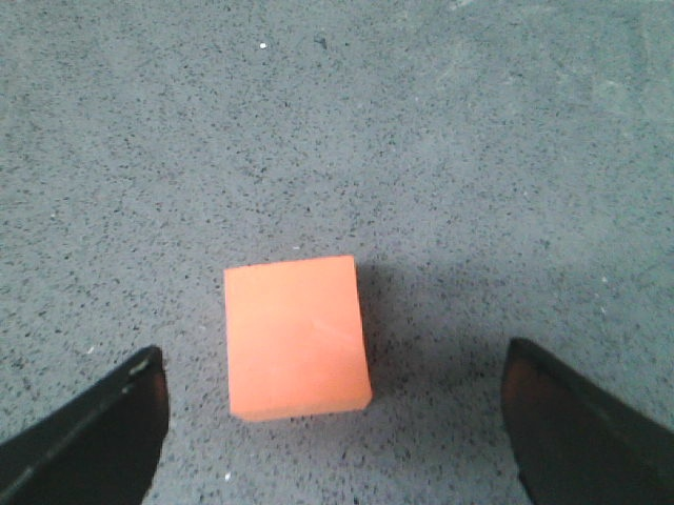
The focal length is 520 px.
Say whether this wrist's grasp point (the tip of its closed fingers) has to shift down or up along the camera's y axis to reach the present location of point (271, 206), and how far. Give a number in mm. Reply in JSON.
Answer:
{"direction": "up", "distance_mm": 52}

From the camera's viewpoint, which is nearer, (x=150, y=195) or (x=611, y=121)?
(x=150, y=195)

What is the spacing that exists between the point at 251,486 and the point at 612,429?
21.3cm

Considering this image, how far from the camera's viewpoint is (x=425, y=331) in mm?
285

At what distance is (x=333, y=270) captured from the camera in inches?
9.23

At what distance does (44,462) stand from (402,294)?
237 millimetres

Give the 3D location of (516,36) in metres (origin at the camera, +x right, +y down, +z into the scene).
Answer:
(0.132, -0.147, 0.376)

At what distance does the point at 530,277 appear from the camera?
0.984 feet

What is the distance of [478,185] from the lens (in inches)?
12.77

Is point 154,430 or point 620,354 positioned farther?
point 620,354

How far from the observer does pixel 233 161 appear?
0.327 m

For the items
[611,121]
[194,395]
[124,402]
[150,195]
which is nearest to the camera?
[124,402]

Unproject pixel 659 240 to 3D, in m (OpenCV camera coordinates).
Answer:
(0.194, 0.000, 0.312)

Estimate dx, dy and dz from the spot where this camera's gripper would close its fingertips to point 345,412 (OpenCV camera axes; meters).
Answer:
(0.003, 0.057, 0.151)

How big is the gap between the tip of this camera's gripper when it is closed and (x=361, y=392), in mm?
103

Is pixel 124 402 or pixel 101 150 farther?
pixel 101 150

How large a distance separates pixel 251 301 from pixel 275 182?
11.4cm

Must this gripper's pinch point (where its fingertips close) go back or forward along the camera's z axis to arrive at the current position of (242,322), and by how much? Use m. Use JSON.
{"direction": "forward", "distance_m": 0.107}

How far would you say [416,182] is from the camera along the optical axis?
32.4 centimetres

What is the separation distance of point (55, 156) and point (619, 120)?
1.196ft

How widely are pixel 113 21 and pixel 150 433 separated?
357mm

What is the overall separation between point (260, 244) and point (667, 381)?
0.765 feet

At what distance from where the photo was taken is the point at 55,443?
0.076 meters

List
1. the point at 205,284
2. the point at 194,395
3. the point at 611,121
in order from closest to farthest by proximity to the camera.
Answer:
1. the point at 194,395
2. the point at 205,284
3. the point at 611,121

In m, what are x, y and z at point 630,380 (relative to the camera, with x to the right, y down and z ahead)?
(0.157, 0.074, 0.277)

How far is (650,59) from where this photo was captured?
37.0cm

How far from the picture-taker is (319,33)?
0.374 meters
